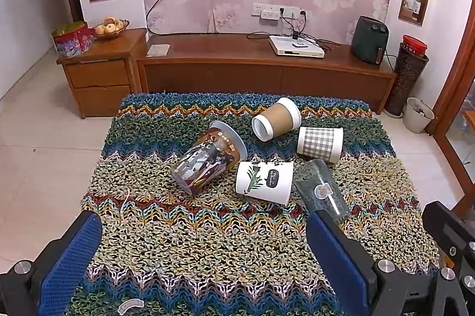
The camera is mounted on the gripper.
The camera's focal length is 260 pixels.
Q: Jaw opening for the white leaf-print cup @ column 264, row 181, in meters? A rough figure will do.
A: Best guess: 0.06 m.
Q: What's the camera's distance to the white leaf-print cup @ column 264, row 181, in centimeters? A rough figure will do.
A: 37 cm from the camera.
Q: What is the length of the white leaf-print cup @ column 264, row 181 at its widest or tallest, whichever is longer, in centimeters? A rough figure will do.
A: I'd say 9 cm.
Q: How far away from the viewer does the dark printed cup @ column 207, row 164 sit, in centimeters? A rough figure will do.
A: Its depth is about 40 cm.
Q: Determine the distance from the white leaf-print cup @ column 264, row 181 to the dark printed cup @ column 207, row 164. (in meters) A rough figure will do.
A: That's roughly 0.09 m.
